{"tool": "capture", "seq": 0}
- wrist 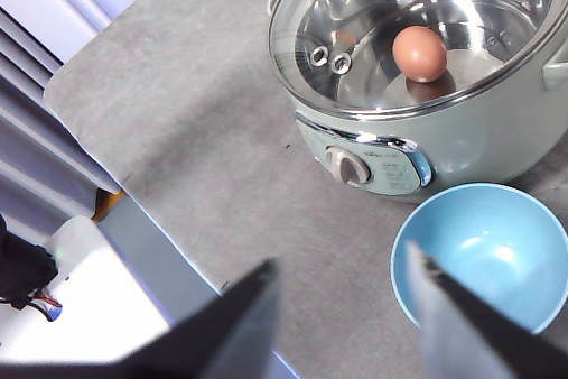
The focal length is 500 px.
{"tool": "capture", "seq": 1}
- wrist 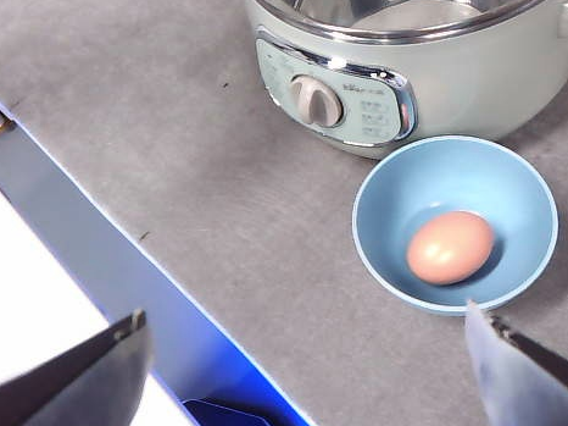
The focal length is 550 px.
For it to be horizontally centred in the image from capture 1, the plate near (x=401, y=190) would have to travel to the left.
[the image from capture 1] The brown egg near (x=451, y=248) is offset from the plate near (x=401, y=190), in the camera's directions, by 25 mm to the right, 37 mm down and 34 mm back.
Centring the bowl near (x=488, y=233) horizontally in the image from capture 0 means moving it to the left.
